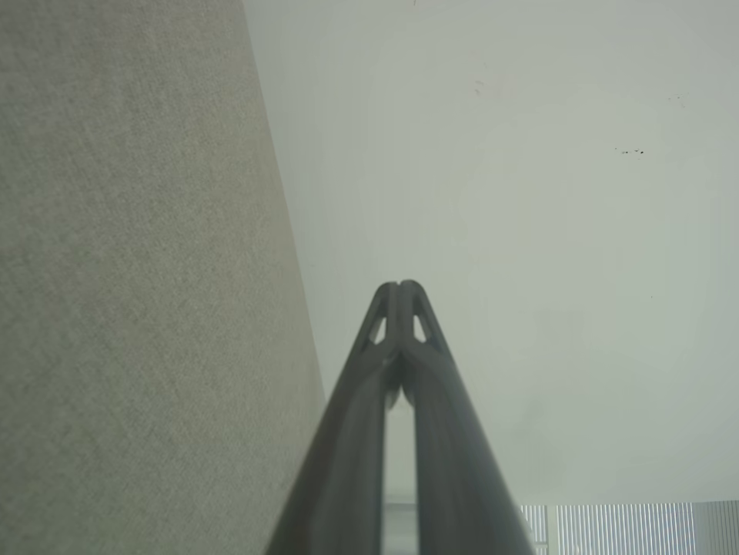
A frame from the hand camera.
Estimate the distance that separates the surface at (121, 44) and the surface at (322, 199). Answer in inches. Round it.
Straight line: 18 in.

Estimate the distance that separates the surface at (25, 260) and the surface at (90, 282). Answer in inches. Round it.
Straight line: 1 in.

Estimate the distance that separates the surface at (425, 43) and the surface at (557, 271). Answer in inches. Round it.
Straight line: 18 in.

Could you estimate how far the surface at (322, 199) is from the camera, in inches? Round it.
25 in or so.

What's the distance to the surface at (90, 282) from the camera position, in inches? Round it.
About 7 in from the camera.

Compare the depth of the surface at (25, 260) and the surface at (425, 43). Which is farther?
The more distant is the surface at (425, 43).

